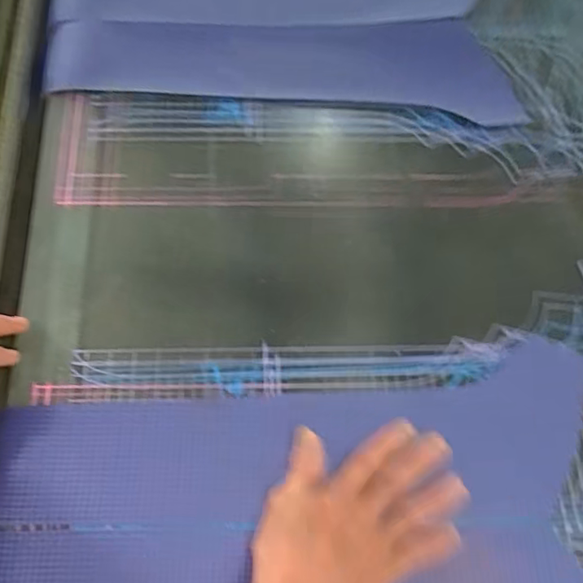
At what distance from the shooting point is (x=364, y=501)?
0.387 meters

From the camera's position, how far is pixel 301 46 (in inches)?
22.19

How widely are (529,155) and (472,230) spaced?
0.102 meters

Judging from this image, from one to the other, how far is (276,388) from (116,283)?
0.164m

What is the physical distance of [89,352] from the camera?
0.433m

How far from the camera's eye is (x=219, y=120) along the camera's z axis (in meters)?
0.532

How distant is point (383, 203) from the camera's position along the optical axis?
510 millimetres

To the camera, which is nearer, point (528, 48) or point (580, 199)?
point (580, 199)

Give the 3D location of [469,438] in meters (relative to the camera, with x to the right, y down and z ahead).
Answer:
(0.138, 0.115, 0.430)

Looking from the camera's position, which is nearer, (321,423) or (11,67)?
(321,423)

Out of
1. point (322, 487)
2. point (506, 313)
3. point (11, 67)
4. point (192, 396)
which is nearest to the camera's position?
point (322, 487)

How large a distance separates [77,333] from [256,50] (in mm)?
335

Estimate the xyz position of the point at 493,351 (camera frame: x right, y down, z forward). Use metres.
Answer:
(0.165, 0.050, 0.460)

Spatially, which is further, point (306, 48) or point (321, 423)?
point (306, 48)

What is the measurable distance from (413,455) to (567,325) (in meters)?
0.179

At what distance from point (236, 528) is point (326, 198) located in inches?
11.51

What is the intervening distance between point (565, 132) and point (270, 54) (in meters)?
0.294

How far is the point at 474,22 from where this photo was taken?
22.99 inches

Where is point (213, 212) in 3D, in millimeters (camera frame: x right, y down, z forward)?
(-71, -71, 490)

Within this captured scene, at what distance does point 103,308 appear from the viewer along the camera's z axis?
452mm

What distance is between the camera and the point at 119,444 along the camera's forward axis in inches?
16.13

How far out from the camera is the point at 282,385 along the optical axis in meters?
0.437

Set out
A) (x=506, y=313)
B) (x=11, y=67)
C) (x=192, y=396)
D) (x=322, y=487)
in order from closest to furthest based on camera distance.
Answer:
(x=322, y=487) → (x=192, y=396) → (x=506, y=313) → (x=11, y=67)
